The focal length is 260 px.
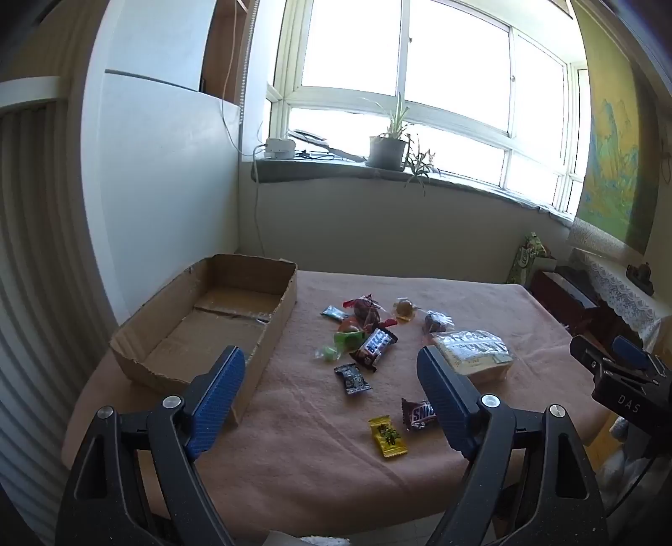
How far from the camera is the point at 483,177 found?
151.1 centimetres

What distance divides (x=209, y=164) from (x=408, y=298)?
58.0 cm

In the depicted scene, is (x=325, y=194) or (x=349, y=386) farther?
(x=325, y=194)

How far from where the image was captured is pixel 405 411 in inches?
9.18

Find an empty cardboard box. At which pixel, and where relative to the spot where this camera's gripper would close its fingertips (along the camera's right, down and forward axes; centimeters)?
(235,311), offset (-14.5, 1.4, 24.4)

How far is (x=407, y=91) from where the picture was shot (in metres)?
1.269

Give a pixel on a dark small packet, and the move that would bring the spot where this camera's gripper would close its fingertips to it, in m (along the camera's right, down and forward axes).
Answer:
(353, 379), offset (0.025, 0.078, 0.144)

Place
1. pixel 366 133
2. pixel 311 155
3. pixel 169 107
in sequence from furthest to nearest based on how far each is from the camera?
pixel 366 133
pixel 311 155
pixel 169 107

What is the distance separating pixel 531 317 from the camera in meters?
0.416

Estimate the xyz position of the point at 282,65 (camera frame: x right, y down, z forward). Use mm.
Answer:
(-284, -1268, 1131)

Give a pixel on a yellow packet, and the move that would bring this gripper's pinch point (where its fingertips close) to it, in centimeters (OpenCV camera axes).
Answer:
(387, 436), offset (5.5, 11.8, 8.2)

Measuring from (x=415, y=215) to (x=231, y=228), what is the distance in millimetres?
640

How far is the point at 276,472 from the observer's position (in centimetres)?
17.6

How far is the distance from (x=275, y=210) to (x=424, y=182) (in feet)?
1.736

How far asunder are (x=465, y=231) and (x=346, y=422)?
0.902 m

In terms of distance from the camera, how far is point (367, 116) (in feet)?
4.404

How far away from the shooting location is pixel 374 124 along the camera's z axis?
1.364m

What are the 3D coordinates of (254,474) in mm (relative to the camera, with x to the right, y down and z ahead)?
(-67, 171, 171)

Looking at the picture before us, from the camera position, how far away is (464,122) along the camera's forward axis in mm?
1322

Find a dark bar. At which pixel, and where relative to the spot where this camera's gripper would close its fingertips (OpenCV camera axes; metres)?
[375, 345], offset (0.057, 0.050, 0.187)

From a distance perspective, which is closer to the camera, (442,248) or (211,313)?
(211,313)
